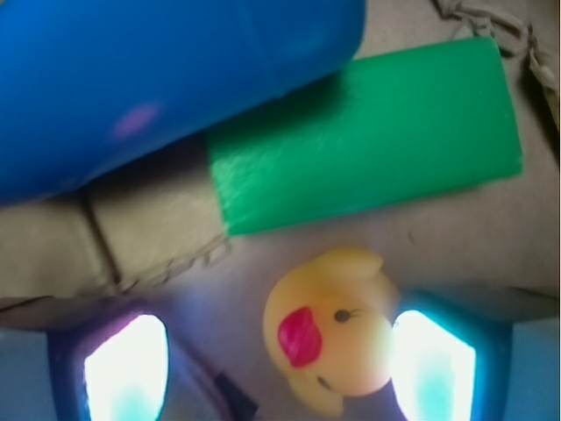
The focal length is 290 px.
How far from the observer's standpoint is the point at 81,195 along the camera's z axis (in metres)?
0.073

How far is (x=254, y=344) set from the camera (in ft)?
0.237

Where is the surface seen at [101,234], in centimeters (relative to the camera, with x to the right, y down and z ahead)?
(-4.3, 0.5, 7.4)

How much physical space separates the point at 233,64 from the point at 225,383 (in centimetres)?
7.3

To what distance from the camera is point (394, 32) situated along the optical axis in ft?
0.220

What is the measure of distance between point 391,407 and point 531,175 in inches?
2.70

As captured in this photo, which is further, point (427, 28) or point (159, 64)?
point (427, 28)

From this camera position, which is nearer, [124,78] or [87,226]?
[124,78]

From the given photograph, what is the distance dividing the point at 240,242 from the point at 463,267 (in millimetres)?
55

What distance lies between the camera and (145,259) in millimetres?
73

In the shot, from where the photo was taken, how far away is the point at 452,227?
2.70 inches

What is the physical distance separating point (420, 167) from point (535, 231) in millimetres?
42

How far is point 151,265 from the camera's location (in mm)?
73

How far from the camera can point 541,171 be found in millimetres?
66

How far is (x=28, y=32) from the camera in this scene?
31mm

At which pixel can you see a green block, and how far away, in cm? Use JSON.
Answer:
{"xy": [368, 145], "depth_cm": 5.5}

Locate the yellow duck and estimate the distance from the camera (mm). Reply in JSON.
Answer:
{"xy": [337, 337], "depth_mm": 51}

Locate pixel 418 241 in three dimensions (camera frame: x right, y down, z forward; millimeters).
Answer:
(37, 7, 69)
